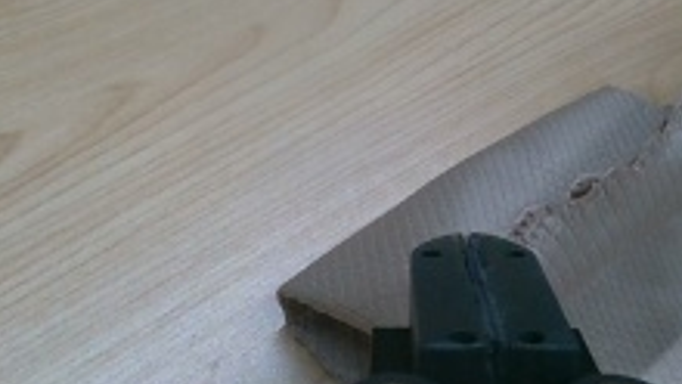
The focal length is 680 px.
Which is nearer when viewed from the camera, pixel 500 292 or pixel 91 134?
pixel 500 292

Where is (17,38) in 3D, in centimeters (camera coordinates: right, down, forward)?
(-9.9, -4.6, 22.1)

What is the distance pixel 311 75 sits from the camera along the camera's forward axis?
8.83 inches

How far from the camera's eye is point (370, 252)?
0.16 metres

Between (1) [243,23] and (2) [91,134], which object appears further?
(1) [243,23]

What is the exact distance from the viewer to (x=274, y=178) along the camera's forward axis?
0.20 metres

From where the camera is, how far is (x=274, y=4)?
0.24 m

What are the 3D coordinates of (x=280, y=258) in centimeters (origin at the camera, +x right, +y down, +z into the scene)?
(-1.6, 1.8, 18.0)

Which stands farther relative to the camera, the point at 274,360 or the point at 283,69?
the point at 283,69

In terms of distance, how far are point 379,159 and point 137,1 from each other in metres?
0.10

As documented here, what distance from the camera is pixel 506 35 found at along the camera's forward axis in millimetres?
248

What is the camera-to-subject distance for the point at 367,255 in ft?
0.51

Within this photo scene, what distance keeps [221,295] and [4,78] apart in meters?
0.10

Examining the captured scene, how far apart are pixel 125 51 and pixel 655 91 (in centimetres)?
18.1

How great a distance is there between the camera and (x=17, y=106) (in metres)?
0.20

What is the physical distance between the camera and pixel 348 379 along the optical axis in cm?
15.6

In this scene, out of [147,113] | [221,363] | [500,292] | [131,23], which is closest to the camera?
[500,292]

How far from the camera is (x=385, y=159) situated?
8.08 inches

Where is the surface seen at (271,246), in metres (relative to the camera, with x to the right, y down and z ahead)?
(-0.018, 0.015, 0.182)

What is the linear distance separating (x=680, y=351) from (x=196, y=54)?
0.17 meters

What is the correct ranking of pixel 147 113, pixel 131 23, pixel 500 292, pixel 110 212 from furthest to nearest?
1. pixel 131 23
2. pixel 147 113
3. pixel 110 212
4. pixel 500 292

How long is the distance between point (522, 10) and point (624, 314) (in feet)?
0.43

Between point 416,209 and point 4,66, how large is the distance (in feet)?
0.44
